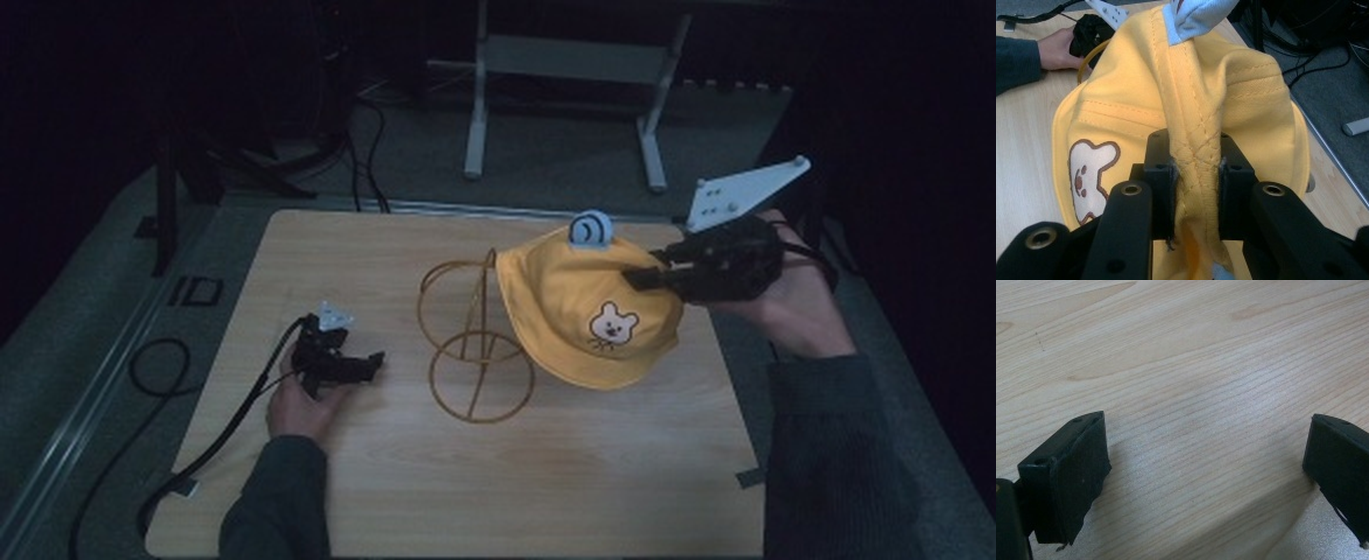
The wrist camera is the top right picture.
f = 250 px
[request] Distance from camera to the pale blue ear seen at (1195,14): does it exceed 4 cm? True or false?
[reply] true
[request] closer one? point (1342,112) / point (1124,166)
[reply] point (1124,166)
[request] Can you see whether point (1224,154) or point (1041,182) is farther from the camera?
[reply] point (1041,182)
[request] how much behind point (1194,179) is point (1081,112)
In centimetres, please. Just the number.
[reply] 4.0
